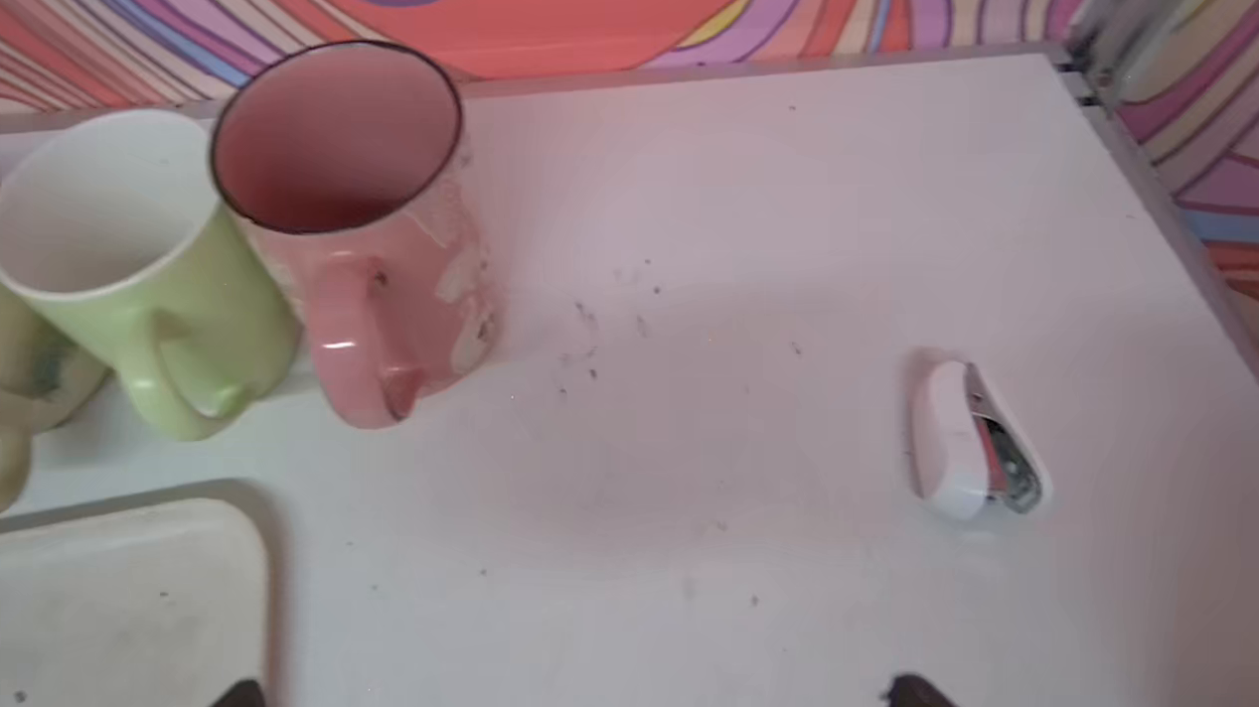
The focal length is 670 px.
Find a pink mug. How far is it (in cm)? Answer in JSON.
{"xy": [330, 132], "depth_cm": 26.0}
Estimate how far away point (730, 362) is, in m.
0.31
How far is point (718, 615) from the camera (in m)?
0.26
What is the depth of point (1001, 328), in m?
0.32
